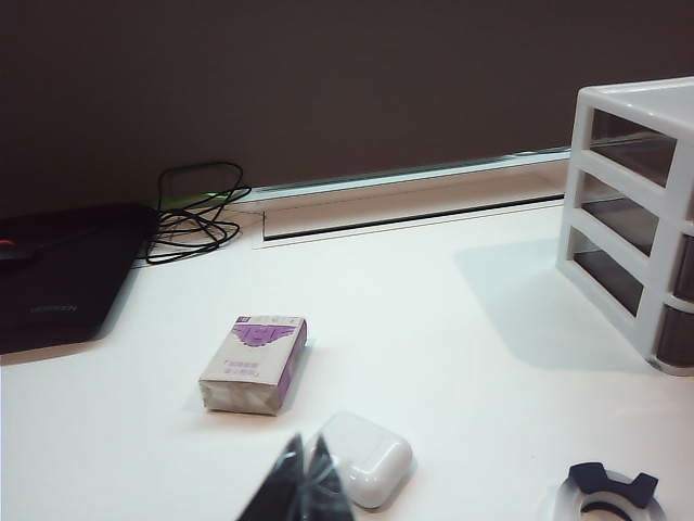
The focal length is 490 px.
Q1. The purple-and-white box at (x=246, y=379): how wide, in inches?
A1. 2.2 in

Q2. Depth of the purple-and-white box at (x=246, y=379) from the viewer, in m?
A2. 0.320 m

